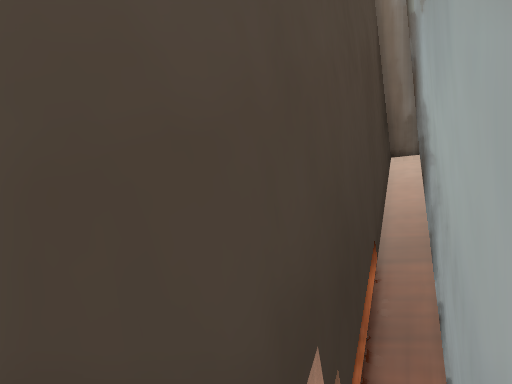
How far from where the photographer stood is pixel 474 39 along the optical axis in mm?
111

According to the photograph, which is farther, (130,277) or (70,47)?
(130,277)

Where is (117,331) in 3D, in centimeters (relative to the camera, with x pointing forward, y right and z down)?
(19.5, -5.8, 5.9)

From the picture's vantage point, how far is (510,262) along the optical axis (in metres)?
0.09

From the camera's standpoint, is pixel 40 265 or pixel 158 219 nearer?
pixel 40 265

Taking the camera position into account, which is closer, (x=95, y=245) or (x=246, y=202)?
(x=95, y=245)

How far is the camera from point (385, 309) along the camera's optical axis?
3.358 ft

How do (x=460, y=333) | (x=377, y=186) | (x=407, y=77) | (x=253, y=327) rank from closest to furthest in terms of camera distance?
1. (x=460, y=333)
2. (x=253, y=327)
3. (x=377, y=186)
4. (x=407, y=77)

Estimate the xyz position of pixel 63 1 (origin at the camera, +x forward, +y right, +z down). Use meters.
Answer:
(0.181, -0.075, -0.074)

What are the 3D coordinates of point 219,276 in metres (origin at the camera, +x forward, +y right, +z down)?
(0.296, -0.023, 0.054)

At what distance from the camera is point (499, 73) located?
8.4 centimetres

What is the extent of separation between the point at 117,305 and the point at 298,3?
1.636 feet

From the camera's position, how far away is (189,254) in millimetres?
261

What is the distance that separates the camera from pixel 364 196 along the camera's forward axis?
3.621 ft

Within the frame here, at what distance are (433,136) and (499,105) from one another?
339 millimetres

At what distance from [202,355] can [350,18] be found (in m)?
1.05

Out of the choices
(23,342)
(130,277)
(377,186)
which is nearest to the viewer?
(23,342)

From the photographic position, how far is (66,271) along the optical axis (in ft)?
0.56

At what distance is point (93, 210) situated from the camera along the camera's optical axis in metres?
0.19

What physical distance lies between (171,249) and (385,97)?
225.1 cm

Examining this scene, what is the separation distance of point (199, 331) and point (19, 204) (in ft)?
0.47

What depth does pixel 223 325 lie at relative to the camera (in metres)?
0.29

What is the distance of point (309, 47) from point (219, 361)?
0.47 metres
